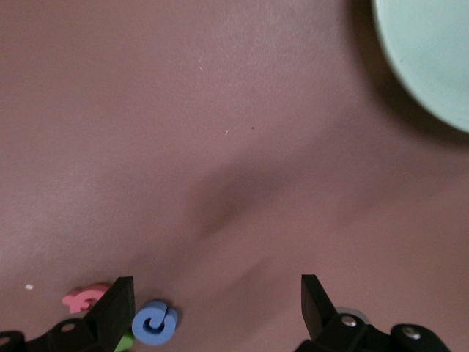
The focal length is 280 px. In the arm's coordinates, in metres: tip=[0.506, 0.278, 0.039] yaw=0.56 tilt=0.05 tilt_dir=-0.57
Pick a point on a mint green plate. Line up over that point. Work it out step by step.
Mint green plate: pixel (422, 33)
Spot straight below the gripper: (219, 247)
Gap right in the image ≈ 0.137 m
Gap up in the image ≈ 0.148 m
Image right, in the arm's axes = (cos(yaw), sin(yaw)) = (cos(0.56), sin(0.56)) = (0.847, 0.531)
Image up, in the arm's axes = (-sin(yaw), cos(yaw)) = (-0.531, 0.847)
Move = gap right × image right + gap up × image up = 0.137 × (0.847, 0.531) + 0.148 × (-0.531, 0.847) = (0.037, 0.198) m
Goal = tip + move = (0.506, 0.278) + (0.037, 0.198) = (0.543, 0.476) m
Distance to move = √(0.037² + 0.198²) = 0.201 m
Already lined up (within 0.02 m)? 0.201 ≥ 0.02, so no
